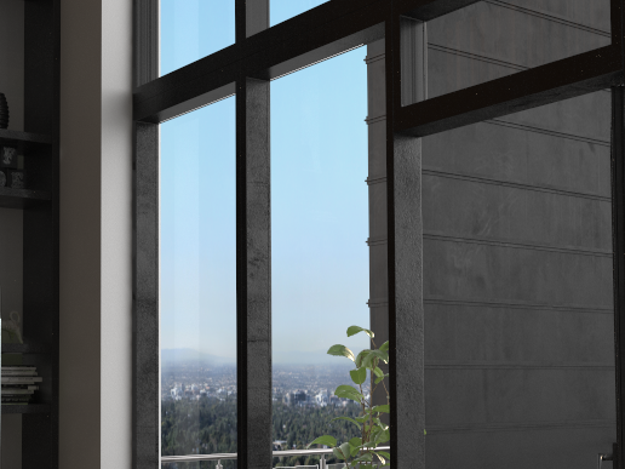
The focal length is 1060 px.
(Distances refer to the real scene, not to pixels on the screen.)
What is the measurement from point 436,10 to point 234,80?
104cm

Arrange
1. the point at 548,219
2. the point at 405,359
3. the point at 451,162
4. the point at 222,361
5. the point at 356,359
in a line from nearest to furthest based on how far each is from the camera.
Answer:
the point at 405,359, the point at 356,359, the point at 222,361, the point at 451,162, the point at 548,219

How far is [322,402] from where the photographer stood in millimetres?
3934

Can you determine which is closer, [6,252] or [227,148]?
[227,148]

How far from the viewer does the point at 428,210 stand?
23.1 ft

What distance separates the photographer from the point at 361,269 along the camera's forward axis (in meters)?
3.84

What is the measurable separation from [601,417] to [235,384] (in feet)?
14.5

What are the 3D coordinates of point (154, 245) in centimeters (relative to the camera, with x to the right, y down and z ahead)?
(-74, 5, 492)

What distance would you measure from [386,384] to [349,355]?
22cm

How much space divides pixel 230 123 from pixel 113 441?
1.52 meters

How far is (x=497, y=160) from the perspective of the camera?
7522mm

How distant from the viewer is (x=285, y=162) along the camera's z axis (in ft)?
13.9

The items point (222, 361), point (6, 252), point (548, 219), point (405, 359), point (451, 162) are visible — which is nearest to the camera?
point (405, 359)

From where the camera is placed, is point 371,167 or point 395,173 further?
point 371,167

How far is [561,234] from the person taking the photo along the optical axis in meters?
7.89

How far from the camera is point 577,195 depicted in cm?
804

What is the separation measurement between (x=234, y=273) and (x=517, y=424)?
360 cm

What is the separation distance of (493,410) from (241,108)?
3707mm

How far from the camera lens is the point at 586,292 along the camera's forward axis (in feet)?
26.3

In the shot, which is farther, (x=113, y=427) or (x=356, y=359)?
(x=113, y=427)

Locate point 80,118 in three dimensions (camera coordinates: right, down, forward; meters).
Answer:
(-1.10, -0.55, 5.02)

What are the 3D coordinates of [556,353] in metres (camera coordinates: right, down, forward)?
(1.72, 0.85, 7.72)

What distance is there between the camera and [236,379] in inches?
165
